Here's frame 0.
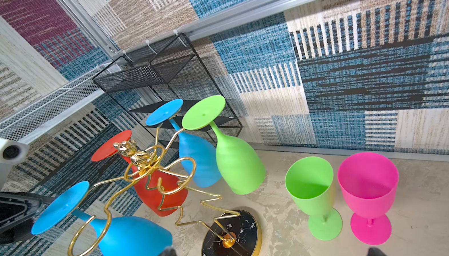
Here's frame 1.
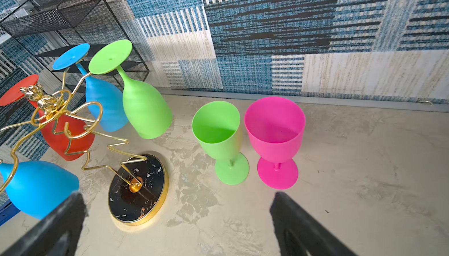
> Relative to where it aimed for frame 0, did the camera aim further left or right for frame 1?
right
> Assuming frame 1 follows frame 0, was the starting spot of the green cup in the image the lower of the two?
yes
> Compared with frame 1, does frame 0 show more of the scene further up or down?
up
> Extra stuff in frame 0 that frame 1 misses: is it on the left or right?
left
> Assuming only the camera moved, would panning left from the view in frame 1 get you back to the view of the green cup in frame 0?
yes
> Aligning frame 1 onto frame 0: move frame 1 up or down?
down
